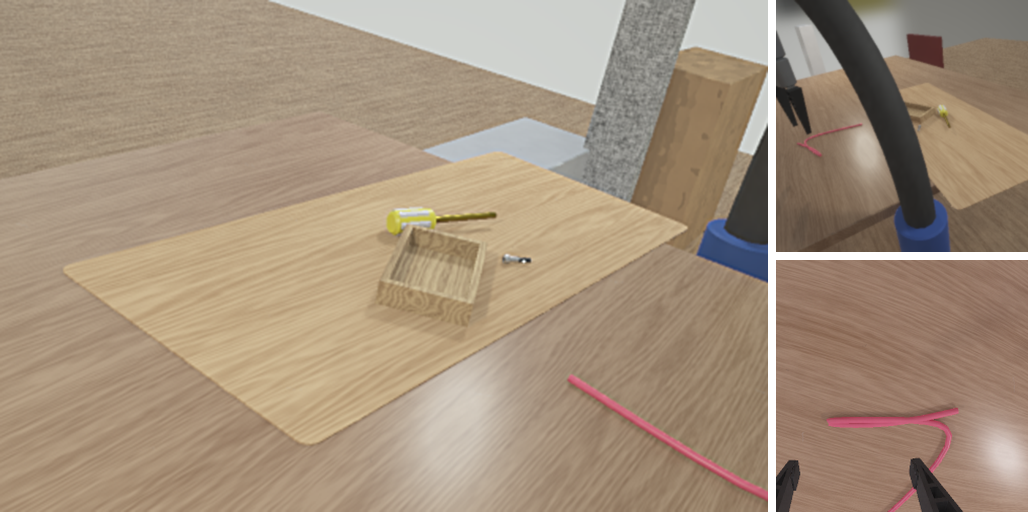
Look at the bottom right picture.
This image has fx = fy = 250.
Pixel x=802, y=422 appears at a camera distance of 9.1 in.
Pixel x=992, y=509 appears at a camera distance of 13.6 in.
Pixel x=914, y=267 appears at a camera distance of 7.7 in.
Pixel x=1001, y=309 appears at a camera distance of 8.9 in.
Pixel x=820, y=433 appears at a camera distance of 9.4 in.
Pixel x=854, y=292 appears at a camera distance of 7.7 in.
